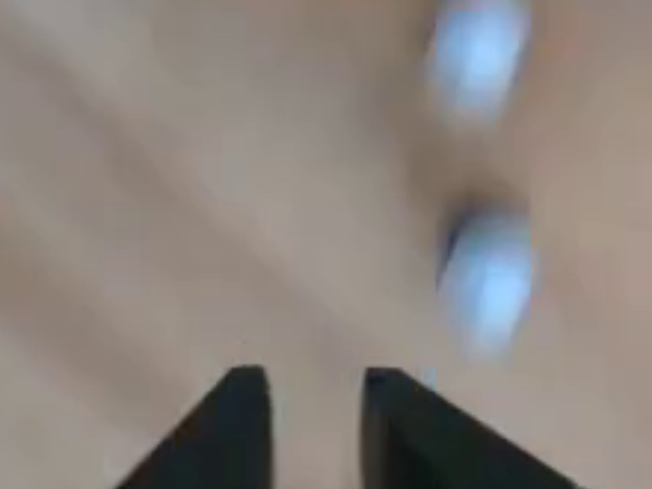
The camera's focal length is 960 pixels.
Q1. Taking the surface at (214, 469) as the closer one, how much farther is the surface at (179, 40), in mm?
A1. 148

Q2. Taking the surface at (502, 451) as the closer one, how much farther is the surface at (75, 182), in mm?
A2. 156

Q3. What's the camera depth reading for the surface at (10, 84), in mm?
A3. 236

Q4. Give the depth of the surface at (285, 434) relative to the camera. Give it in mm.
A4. 261

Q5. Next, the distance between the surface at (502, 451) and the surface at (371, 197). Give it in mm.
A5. 152

